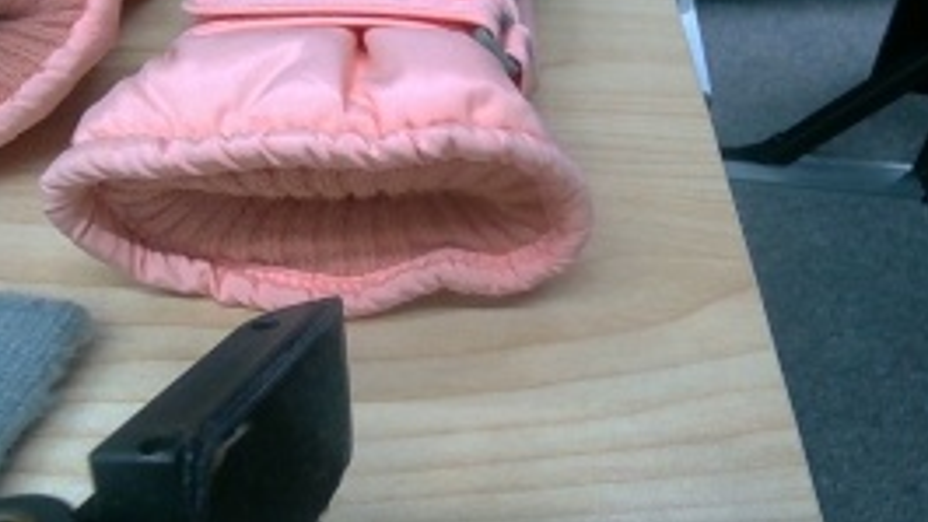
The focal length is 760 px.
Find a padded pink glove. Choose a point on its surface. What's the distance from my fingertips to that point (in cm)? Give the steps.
Where the fingertips would meet: at (629, 352), depth: about 11.2 cm
Padded pink glove: at (320, 159), depth: about 13.2 cm
Forward = object depth - fingertip depth = 13.2 - 11.2 = 2.0 cm
Right of the fingertips: about -5.2 cm
Down from the fingertips: about -3.2 cm
Total distance = sqrt(forward^2 + right^2 + down^2) = sqrt(2.0^2 + (-5.2)^2 + (-3.2)^2) = 6.4 cm
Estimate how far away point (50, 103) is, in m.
0.175
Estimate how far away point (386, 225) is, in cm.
15.8
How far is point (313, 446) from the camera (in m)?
0.083
